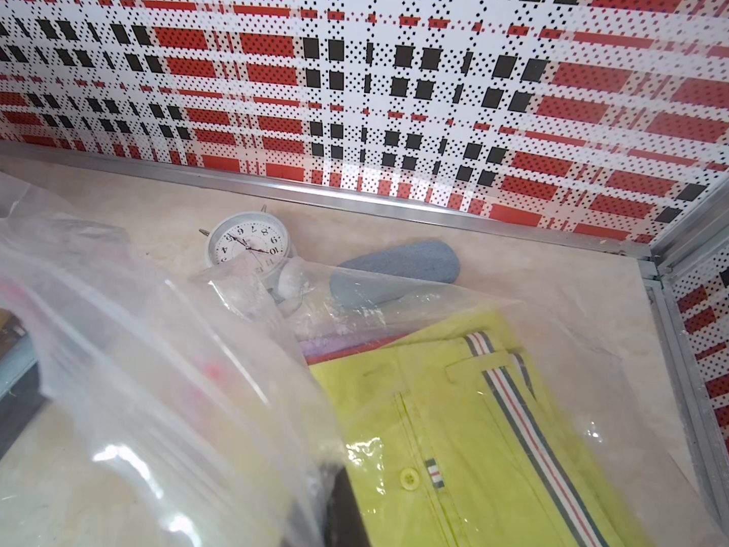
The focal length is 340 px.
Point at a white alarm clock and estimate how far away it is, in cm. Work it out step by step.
Position in the image: (250, 233)
Edge pixels: (212, 229), (289, 258)
Size in pixels = sqrt((289 - 212)^2 + (258 - 229)^2) = 82 px
Actual size: about 10.6 cm
Distance from the camera = focal length * actual size / size in pixels = 340 * 10.6 / 82 = 44.0 cm
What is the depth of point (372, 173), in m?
0.527
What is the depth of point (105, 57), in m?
0.468
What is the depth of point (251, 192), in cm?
56.8
